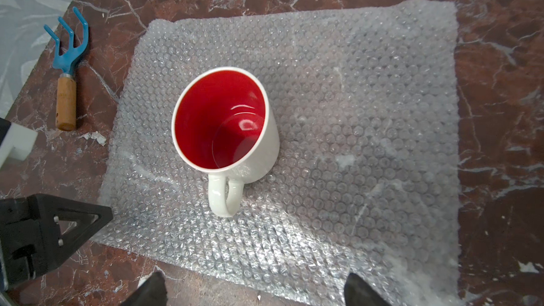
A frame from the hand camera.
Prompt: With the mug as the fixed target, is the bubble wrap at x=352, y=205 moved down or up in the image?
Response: up

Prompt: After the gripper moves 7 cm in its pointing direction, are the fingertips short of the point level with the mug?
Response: yes

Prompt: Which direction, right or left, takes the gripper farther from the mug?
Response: right

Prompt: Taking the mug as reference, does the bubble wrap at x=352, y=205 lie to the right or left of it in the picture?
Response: right

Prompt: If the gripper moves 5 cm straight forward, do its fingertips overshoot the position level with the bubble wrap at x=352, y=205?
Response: no

